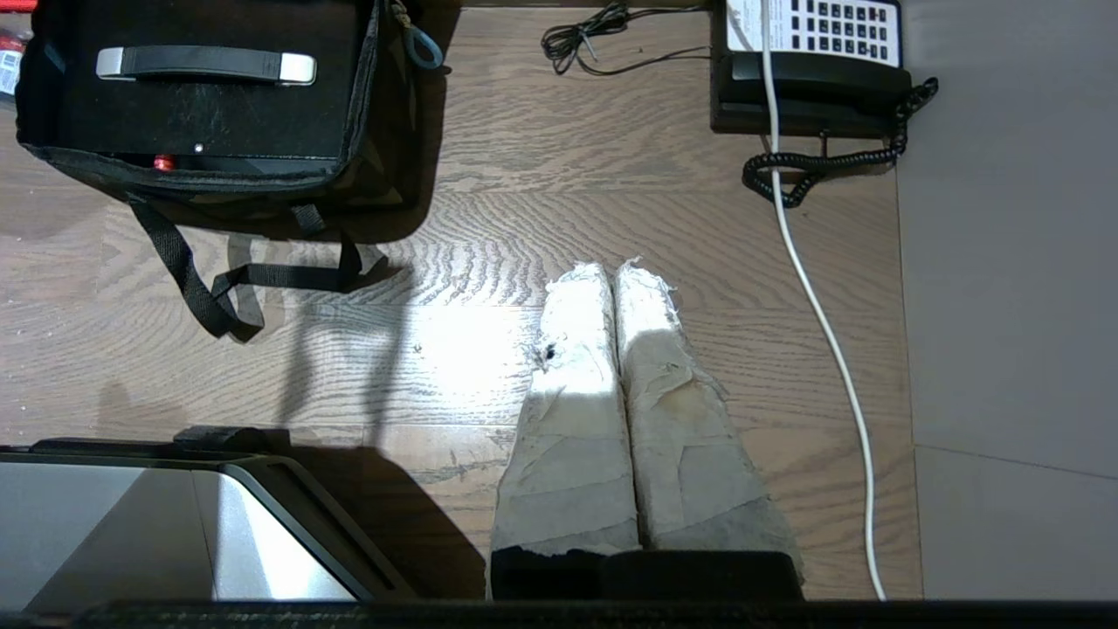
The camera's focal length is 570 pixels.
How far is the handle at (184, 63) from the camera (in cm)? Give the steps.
Real size ≈ 19.6 cm
Opposite edges: (97, 61), (315, 67)
Apparent size = √((315 - 97)² + (67 - 61)²) = 218 px
Depth = focal length · real size / apparent size = 570 · 19.6 / 218 = 51.2 cm
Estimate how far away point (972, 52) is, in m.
0.54
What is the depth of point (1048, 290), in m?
0.45
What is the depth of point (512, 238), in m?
0.66
